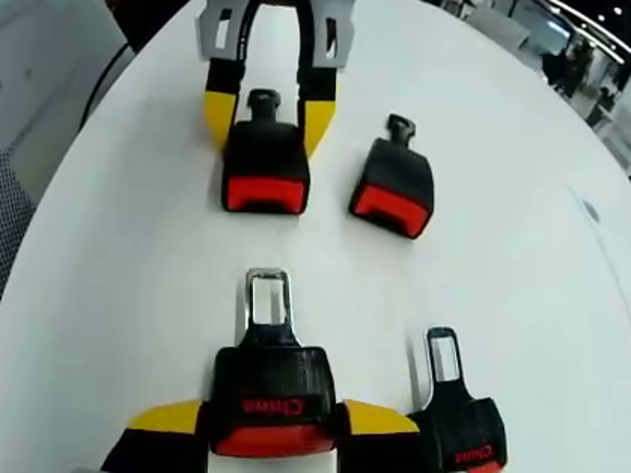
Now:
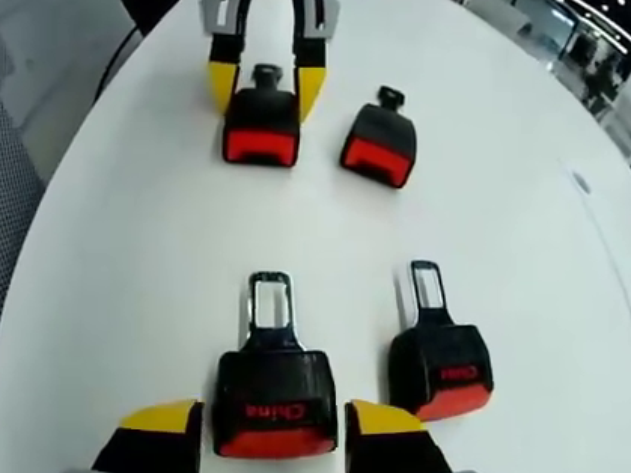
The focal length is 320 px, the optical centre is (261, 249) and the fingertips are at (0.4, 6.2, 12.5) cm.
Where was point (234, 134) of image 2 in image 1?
[235, 180]
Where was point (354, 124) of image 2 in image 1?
[366, 166]
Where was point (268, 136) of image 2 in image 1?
[274, 182]
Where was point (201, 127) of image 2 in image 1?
[195, 166]
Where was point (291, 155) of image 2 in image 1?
[299, 204]
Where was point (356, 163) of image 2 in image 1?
[367, 211]
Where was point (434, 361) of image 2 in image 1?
[448, 445]
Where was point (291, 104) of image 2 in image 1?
[294, 138]
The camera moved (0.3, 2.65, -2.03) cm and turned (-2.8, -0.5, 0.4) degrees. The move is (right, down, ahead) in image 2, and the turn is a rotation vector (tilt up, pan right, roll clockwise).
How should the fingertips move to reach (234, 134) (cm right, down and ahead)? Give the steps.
Same point in image 1: (235, 180)
Lens distortion: too large to triangulate
Depth: about 19.6 cm
Right of the camera: about -1.8 cm
Down from the camera: about -7.4 cm
From the fingertips = (right, down, depth) - fingertips = (-1.8, -7.4, 19.6) - (0.4, 6.2, 12.5) = (-2.2, -13.6, 7.1) cm
Between the fingers? no
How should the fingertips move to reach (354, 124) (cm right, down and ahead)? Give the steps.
Same point in image 1: (366, 166)
Lens distortion: too large to triangulate
Depth: about 20.9 cm
Right of the camera: about 6.6 cm
Down from the camera: about -8.9 cm
From the fingertips = (right, down, depth) - fingertips = (6.6, -8.9, 20.9) - (0.4, 6.2, 12.5) = (6.2, -15.1, 8.4) cm
Between the fingers? no
